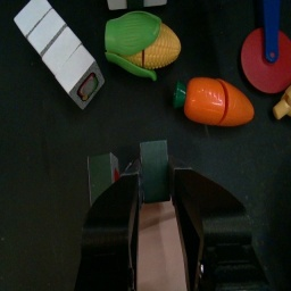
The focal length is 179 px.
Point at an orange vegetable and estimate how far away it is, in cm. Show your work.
Pixel: (216, 100)
Edge pixels: (184, 101), (250, 101)
Size in the image = 250 − 184 = 66 px
Real size ≈ 6.7 cm
Depth = focal length × real size / size in the image = 179 × 6.7 / 66 = 18.2 cm
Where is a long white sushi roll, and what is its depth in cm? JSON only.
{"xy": [59, 51], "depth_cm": 17.0}
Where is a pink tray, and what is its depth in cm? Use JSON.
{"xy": [155, 245], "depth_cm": 17.7}
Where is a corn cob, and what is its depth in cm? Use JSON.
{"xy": [142, 43], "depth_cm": 17.3}
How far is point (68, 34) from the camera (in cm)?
17.2
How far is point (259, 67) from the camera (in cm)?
19.8
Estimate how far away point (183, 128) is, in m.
0.20
